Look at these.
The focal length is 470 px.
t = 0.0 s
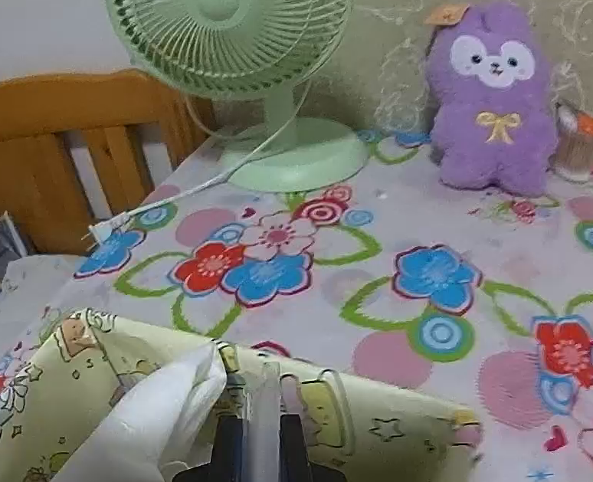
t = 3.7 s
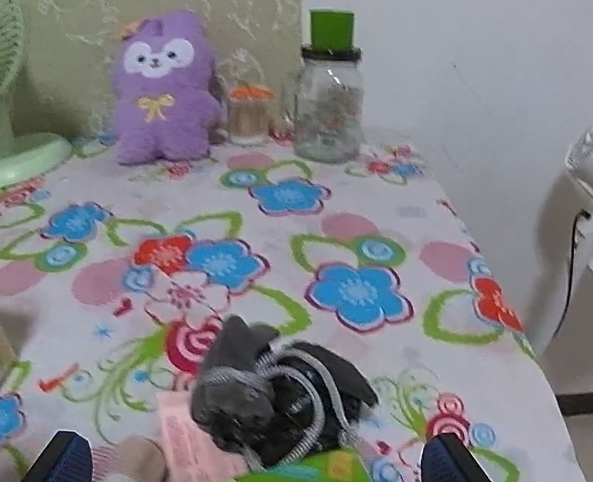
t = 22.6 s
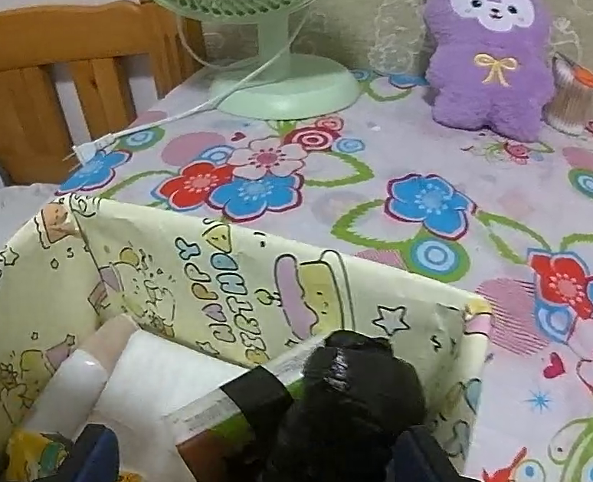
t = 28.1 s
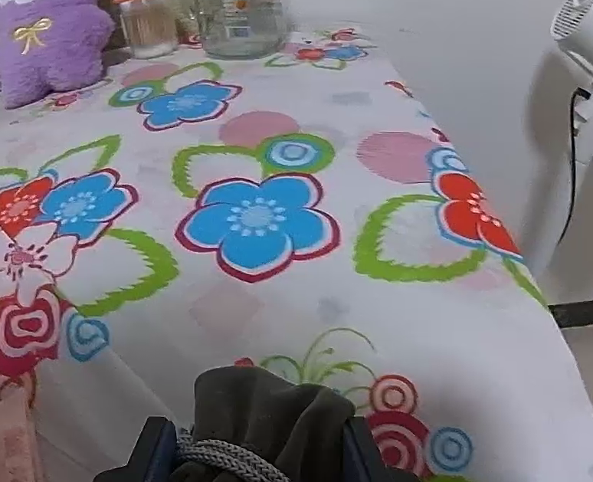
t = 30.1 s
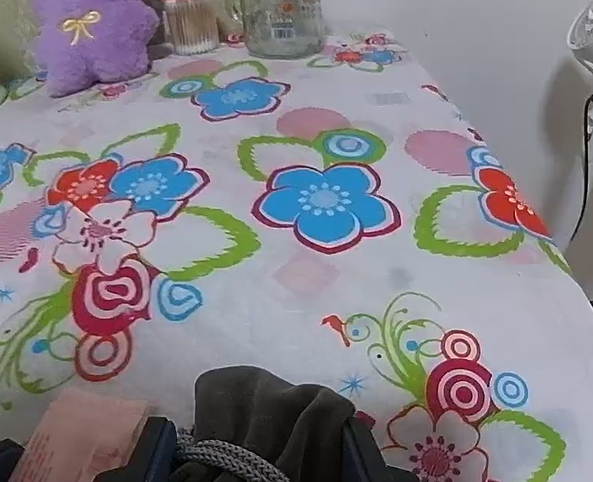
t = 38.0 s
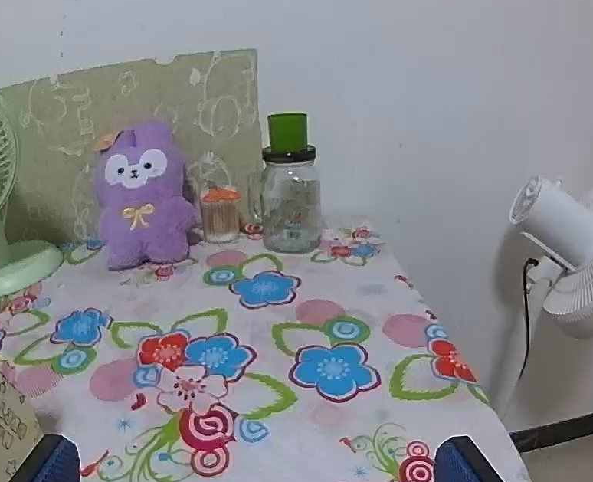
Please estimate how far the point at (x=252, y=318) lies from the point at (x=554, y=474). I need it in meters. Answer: Somewhere around 1.105 metres.
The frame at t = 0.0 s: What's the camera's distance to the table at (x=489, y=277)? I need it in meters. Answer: The table at (x=489, y=277) sits about 0.362 metres away.
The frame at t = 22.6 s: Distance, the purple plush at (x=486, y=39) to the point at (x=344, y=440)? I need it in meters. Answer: roughly 0.433 metres
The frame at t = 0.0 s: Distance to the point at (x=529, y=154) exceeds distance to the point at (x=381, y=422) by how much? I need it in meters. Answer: Around 0.265 metres, I think.
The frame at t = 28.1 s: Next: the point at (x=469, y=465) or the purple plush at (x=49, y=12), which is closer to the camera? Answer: That would be the point at (x=469, y=465).
